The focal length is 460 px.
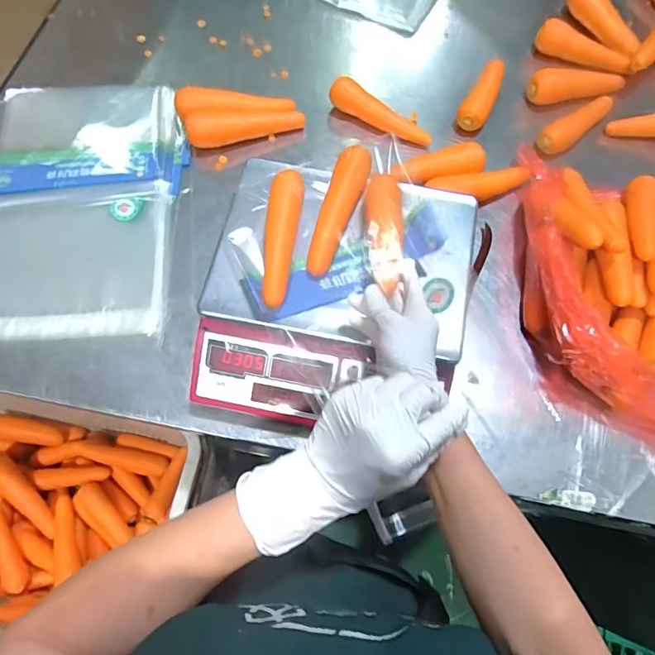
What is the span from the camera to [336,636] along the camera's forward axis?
286mm

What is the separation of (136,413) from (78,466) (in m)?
0.495

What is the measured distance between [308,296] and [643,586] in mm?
1196

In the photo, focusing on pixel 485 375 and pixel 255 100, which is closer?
pixel 485 375

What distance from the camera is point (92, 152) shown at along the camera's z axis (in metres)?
0.713

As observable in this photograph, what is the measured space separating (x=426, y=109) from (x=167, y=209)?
0.449 metres

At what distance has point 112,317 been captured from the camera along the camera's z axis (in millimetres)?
617

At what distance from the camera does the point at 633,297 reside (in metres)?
0.560

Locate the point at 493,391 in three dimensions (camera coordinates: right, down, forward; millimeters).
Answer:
(217, 84, 603)

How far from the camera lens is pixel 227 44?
801 millimetres

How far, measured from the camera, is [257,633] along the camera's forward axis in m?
0.277

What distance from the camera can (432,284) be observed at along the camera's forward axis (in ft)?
1.563

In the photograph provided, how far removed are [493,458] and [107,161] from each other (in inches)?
27.37

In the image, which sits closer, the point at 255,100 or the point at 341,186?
the point at 341,186

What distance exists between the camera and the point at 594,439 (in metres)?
0.576

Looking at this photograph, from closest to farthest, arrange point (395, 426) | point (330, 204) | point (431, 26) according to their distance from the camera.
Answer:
point (395, 426), point (330, 204), point (431, 26)

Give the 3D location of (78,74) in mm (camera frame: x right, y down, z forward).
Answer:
(-424, -429, 784)

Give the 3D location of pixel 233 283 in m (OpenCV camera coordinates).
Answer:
(-0.107, -0.051, 0.528)

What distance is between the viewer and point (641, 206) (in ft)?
2.016

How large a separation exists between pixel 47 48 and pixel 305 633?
0.964 meters

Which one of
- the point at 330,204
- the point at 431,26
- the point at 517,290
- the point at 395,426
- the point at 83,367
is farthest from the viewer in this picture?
the point at 431,26

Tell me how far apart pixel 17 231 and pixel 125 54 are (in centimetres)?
37.5

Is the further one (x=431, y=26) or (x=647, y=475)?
(x=431, y=26)
